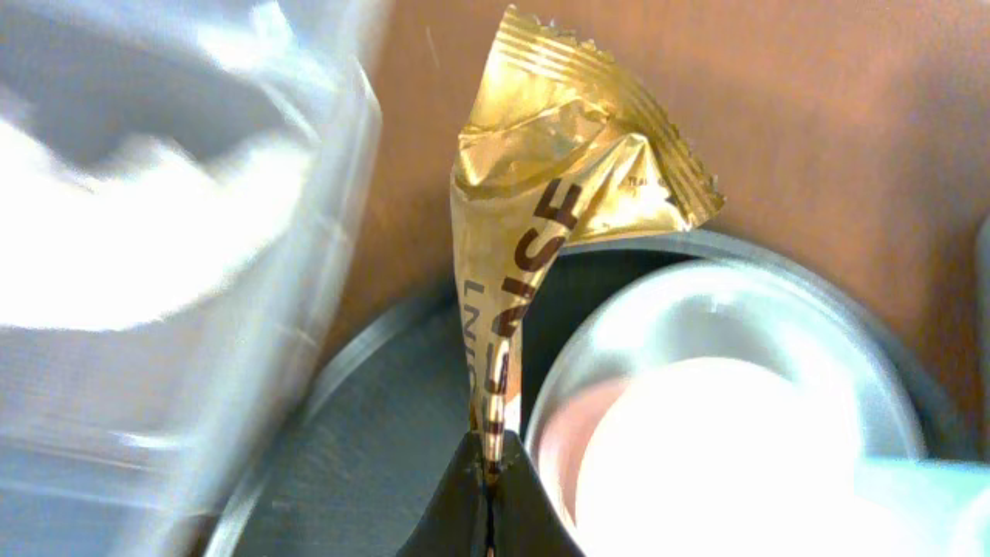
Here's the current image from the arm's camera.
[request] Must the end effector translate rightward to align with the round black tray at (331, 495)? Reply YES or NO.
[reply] NO
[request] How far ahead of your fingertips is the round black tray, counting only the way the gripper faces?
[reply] 6.8 cm from the fingertips.
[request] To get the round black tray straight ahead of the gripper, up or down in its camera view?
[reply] Go down to aim at the round black tray.
